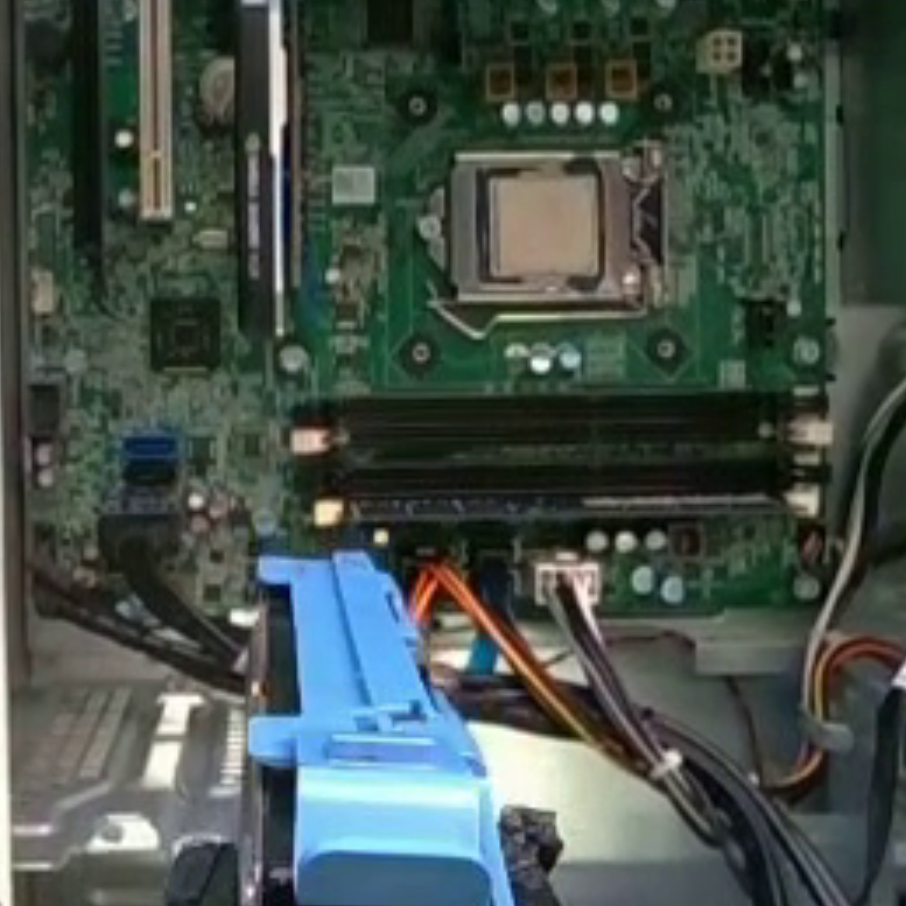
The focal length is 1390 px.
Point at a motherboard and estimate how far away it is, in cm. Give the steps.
Pixel: (428, 187)
Edges: (26, 214), (827, 222)
Apparent size = √((827 - 26)² + (222 - 214)²) = 801 px
True size ≈ 24.4 cm
Depth = focal length × true size / apparent size = 1390 × 24.4 / 801 = 42.3 cm
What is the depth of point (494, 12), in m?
0.419
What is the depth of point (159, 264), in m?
0.420
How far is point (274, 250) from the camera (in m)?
0.351
